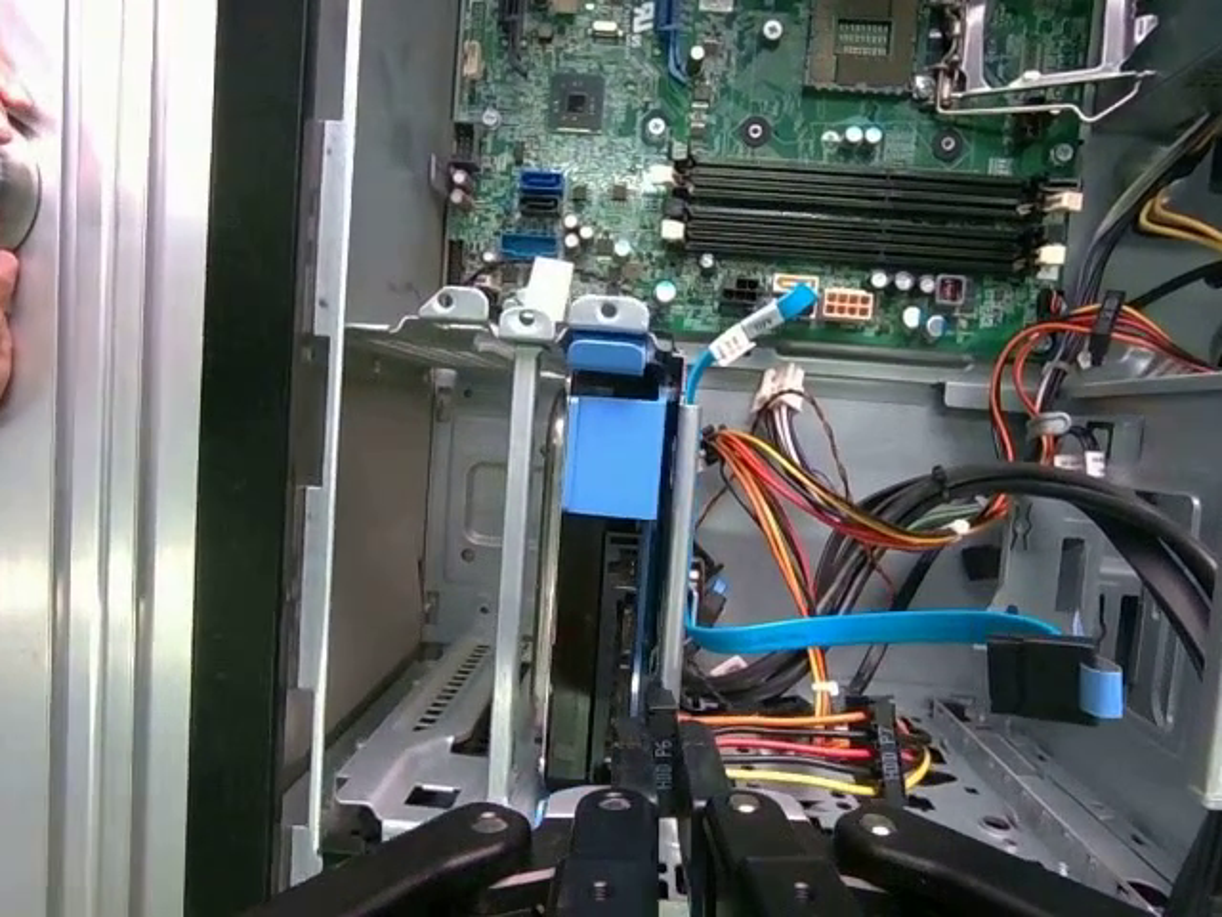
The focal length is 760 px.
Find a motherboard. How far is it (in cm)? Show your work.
Position in the image: (718, 153)
Edge pixels: (447, 177), (1075, 177)
Apparent size = 1075 − 447 = 628 px
True size ≈ 24.6 cm
Depth = focal length × true size ÷ apparent size = 760 × 24.6 ÷ 628 = 29.8 cm
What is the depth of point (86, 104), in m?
0.33
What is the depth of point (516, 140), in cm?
30.3
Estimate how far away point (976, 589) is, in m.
0.32
